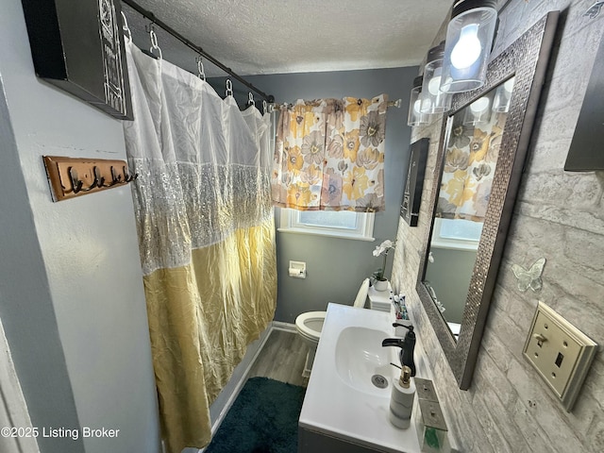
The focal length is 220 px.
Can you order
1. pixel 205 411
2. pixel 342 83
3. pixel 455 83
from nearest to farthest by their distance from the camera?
pixel 455 83 < pixel 205 411 < pixel 342 83

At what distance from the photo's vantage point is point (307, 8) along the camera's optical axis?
1.07 metres

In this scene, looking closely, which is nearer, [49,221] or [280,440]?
[49,221]

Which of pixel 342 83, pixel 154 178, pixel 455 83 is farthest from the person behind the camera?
pixel 342 83

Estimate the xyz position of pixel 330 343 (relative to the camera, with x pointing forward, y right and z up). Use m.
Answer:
(1.07, 0.14, -0.56)

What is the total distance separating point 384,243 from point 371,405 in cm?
109

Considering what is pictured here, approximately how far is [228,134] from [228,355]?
1370 millimetres

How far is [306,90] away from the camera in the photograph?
1796 millimetres

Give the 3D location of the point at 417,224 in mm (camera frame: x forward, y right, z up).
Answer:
(1222, 635, 13)

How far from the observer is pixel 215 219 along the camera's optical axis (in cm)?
128

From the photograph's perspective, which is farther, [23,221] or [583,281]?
[23,221]

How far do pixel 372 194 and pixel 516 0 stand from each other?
123 centimetres

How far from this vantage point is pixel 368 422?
2.46ft

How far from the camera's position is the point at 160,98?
895mm

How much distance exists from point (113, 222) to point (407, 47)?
1795 millimetres

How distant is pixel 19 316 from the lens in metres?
0.45

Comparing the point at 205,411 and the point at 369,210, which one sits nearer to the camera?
the point at 205,411

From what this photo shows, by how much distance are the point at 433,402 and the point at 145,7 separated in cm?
208

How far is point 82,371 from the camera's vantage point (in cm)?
53

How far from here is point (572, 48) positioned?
40cm

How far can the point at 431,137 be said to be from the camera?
1.18 metres

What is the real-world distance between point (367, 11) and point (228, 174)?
1101 millimetres

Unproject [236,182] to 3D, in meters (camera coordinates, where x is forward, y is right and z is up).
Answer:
(1.49, -0.44, 0.29)
